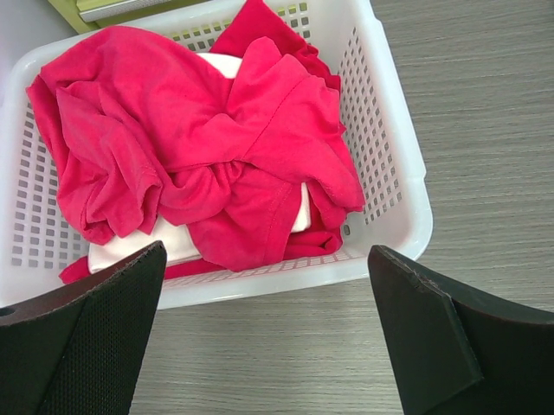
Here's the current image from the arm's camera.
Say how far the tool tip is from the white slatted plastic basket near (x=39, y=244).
Distance from the fingertips to the white slatted plastic basket near (x=39, y=244): 27.0 cm.
